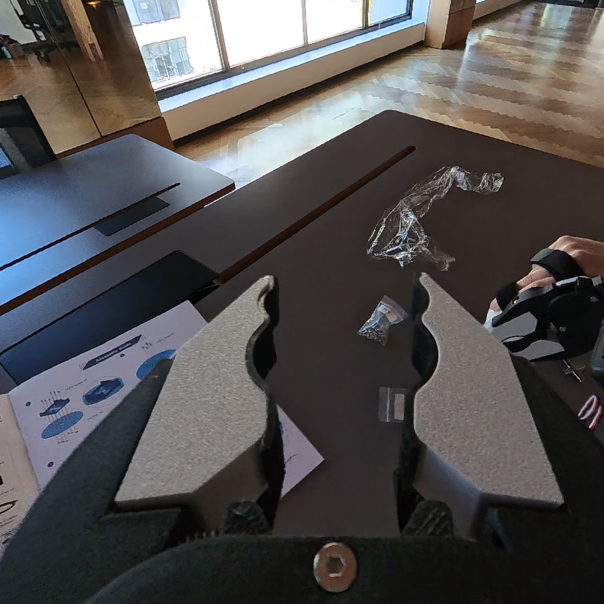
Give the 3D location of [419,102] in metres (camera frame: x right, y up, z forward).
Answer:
(1.315, 2.192, 3.964)

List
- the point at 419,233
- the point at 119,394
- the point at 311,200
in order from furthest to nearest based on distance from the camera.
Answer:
1. the point at 311,200
2. the point at 419,233
3. the point at 119,394

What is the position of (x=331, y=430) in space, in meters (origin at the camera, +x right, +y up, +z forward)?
(0.033, -0.132, 0.374)

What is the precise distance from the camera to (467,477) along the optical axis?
0.200ft

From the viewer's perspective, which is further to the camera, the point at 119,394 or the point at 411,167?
the point at 411,167

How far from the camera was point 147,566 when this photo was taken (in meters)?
0.053

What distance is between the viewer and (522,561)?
49mm

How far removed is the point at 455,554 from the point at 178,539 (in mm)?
43

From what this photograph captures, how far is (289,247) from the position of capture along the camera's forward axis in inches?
23.07

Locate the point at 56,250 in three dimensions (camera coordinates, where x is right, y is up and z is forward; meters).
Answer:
(-0.789, 0.167, 1.327)

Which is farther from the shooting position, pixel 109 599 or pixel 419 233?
pixel 419 233

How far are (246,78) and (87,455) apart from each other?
4.451 metres

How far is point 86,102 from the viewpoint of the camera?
260.0 centimetres

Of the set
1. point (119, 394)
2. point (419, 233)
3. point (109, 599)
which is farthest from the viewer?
point (419, 233)

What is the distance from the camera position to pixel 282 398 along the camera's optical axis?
0.405 meters

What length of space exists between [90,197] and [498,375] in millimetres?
1739

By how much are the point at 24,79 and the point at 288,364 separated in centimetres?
279.7

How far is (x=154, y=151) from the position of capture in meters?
1.806

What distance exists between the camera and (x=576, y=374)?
380 mm

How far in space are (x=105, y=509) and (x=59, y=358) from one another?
1.563 feet

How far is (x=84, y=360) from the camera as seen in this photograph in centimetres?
46.5

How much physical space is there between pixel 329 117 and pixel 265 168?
3.958 ft
